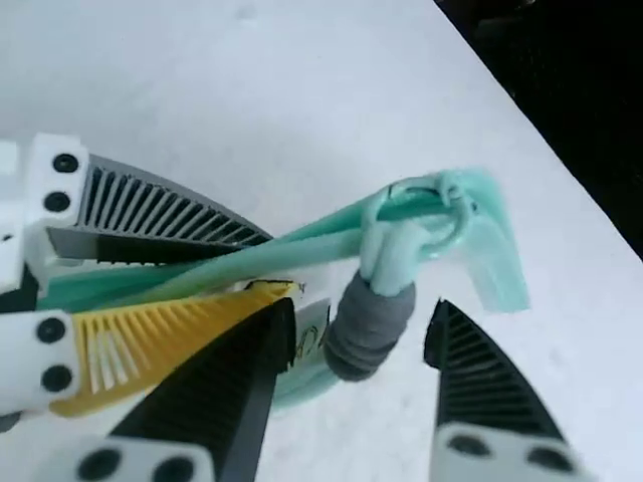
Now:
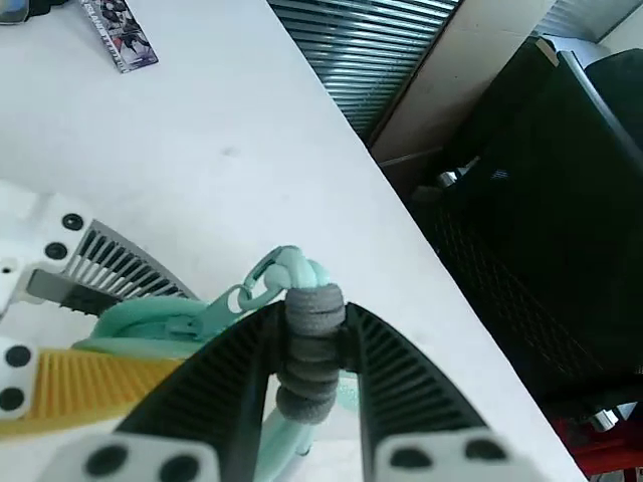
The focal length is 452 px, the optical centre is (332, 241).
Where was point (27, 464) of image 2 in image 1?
hidden
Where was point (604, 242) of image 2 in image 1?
out of view
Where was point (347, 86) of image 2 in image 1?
out of view
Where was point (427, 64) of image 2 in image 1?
out of view
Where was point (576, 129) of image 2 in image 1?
out of view
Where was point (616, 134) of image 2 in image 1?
out of view
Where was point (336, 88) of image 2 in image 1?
out of view
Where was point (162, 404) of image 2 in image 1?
on the gripper
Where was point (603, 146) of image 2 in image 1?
out of view
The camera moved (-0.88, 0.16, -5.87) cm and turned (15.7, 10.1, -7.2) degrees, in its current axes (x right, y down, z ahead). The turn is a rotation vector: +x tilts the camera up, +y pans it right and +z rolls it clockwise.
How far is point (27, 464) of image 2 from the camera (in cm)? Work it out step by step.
Same point in image 1: hidden, so can't triangulate
Estimated depth ≈ 26.0 cm
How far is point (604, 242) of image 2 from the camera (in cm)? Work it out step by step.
Same point in image 1: out of view, so can't triangulate
Estimated depth ≈ 61.7 cm
